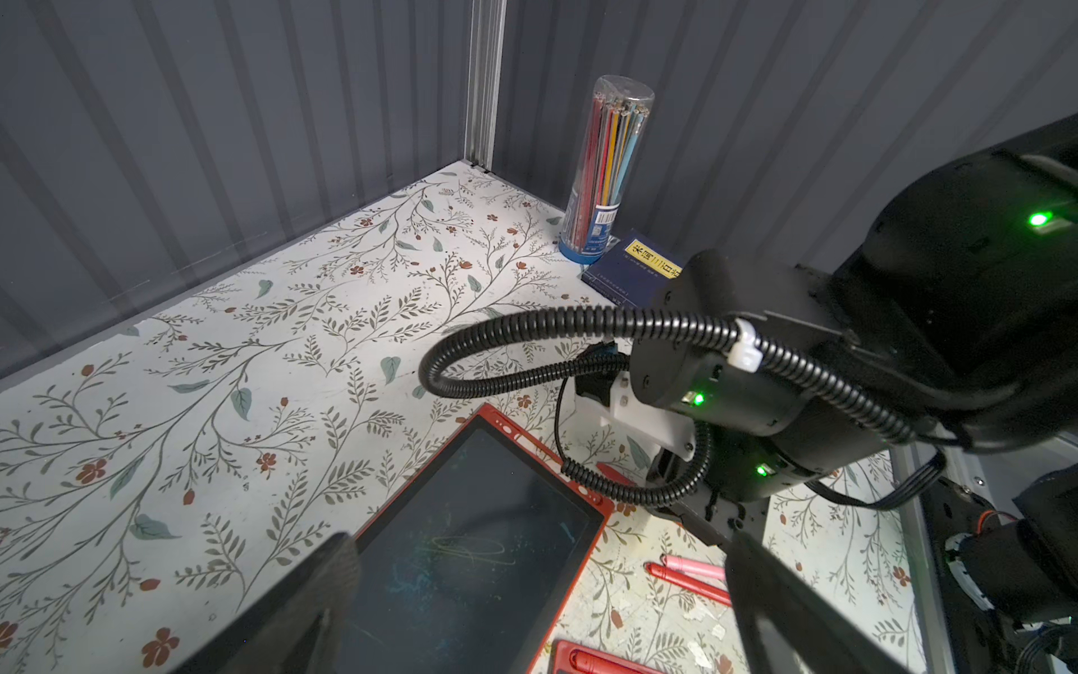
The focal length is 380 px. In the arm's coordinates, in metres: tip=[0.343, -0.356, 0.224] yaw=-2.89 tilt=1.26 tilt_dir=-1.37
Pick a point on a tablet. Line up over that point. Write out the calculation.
Tablet: at (480, 541)
Going straight down, the gripper lands at: (486, 665)
Gap right in the picture ~ -0.012 m
Gap up in the picture ~ 0.067 m
Picture right, in the arm's axes = (cos(yaw), sin(yaw)) = (cos(-2.89), sin(-2.89)) = (-0.969, -0.249)
Picture up, in the arm's axes = (-sin(yaw), cos(yaw)) = (0.249, -0.969)
Move = gap right * picture right + gap up * picture up = -0.012 * (-0.969, -0.249) + 0.067 * (0.249, -0.969) = (0.028, -0.062) m
Goal = tip + move = (0.343, -0.356) + (0.028, -0.062) = (0.371, -0.418) m
Distance to move = sqrt(0.028**2 + (-0.062)**2) = 0.068 m
Lined up before moving (within 0.02 m)? 0.068 >= 0.02, so no
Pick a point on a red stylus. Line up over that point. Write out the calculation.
Red stylus: at (657, 569)
Going straight down, the gripper lands at: (486, 665)
Gap right in the picture ~ 0.126 m
Gap up in the picture ~ 0.057 m
Picture right, in the arm's axes = (cos(yaw), sin(yaw)) = (cos(-2.89), sin(-2.89)) = (-0.969, -0.249)
Picture up, in the arm's axes = (-sin(yaw), cos(yaw)) = (0.249, -0.969)
Move = gap right * picture right + gap up * picture up = 0.126 * (-0.969, -0.249) + 0.057 * (0.249, -0.969) = (-0.108, -0.087) m
Goal = tip + move = (0.343, -0.356) + (-0.108, -0.087) = (0.235, -0.443) m
Distance to move = sqrt((-0.108)**2 + (-0.087)**2) = 0.139 m
Lined up before moving (within 0.02 m)? 0.139 >= 0.02, so no
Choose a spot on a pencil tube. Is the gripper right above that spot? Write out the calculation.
Pencil tube: at (623, 99)
Going straight down, the gripper lands at: (486, 665)
Gap right in the picture ~ 0.092 m
Gap up in the picture ~ 0.425 m
Picture right, in the arm's axes = (cos(yaw), sin(yaw)) = (cos(-2.89), sin(-2.89)) = (-0.969, -0.249)
Picture up, in the arm's axes = (-sin(yaw), cos(yaw)) = (0.249, -0.969)
Move = gap right * picture right + gap up * picture up = 0.092 * (-0.969, -0.249) + 0.425 * (0.249, -0.969) = (0.017, -0.435) m
Goal = tip + move = (0.343, -0.356) + (0.017, -0.435) = (0.360, -0.791) m
Distance to move = sqrt(0.017**2 + (-0.435)**2) = 0.435 m
Lined up (within 0.02 m)? 0.435 >= 0.02, so no
